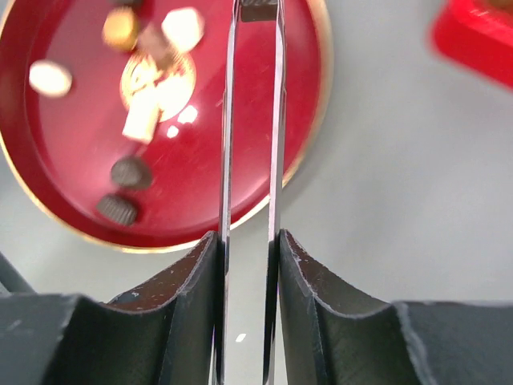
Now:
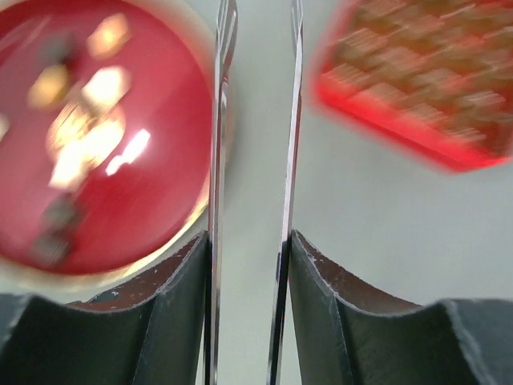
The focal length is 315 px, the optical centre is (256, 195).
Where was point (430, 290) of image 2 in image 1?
out of view
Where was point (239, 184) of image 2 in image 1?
[326, 148]
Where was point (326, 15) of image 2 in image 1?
out of view
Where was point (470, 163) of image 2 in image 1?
out of view
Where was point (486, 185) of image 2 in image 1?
out of view
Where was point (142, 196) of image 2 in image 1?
[214, 159]
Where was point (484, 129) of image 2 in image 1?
out of view
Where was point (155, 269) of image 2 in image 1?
on the gripper
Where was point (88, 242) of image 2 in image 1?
[155, 207]
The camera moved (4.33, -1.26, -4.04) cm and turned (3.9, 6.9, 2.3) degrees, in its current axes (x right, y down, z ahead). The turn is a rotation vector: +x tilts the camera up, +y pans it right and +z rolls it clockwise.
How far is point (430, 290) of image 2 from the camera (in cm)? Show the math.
Same point in image 1: out of view, so can't triangulate
Depth by eye ≈ 30.3 cm
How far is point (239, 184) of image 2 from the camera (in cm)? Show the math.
Same point in image 1: (326, 148)
Lens distortion: small
Corrected for the turn = (326, 148) rotated by (-3.9, -6.9, -2.3) degrees = (285, 168)
Shift in x = 285 − 239 = 46 px
Pixels from centre = 285 − 256 = 29 px
Depth = (focal length × move right − pixels from centre × move ahead) ÷ shift = (315 × 4.33 − 29 × (-4.04)) ÷ 46 = (1363.95 − (-117.16)) ÷ 46 = 1481.11 ÷ 46 = 32.2 cm
